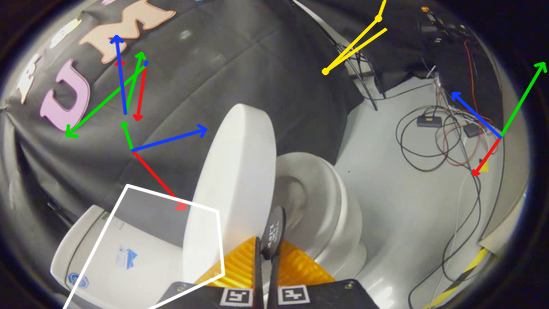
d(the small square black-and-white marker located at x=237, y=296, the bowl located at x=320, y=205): 21.7 centimetres.
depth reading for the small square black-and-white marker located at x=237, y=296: 5.5 centimetres.
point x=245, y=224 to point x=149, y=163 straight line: 64.1 centimetres.
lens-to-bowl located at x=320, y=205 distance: 25.4 centimetres.
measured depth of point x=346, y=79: 93.6 centimetres.
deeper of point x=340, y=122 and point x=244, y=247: Point x=340, y=122.
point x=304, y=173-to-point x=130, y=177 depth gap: 23.9 centimetres.
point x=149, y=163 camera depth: 58.2 centimetres.
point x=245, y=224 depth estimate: 12.7 centimetres.
